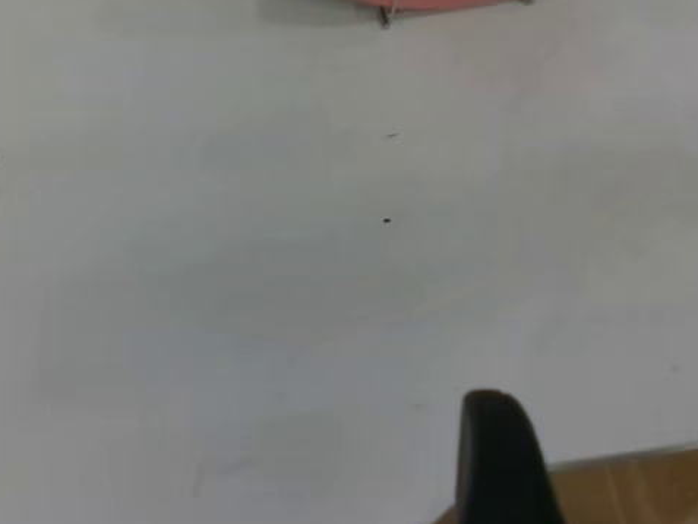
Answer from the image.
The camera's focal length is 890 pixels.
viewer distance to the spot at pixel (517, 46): 541 millimetres
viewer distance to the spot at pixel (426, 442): 443 millimetres
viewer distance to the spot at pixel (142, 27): 535 millimetres
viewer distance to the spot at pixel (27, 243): 479 millimetres
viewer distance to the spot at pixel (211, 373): 454 millimetres
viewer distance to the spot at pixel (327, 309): 469 millimetres
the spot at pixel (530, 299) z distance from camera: 475 millimetres
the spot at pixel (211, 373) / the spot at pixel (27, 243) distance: 126 millimetres
